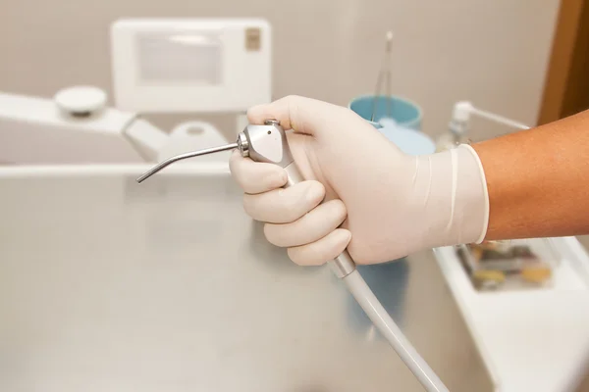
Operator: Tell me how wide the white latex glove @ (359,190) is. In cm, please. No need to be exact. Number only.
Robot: 10
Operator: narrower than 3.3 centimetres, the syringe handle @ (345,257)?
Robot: yes
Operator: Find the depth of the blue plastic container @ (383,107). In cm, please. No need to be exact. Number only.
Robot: 90
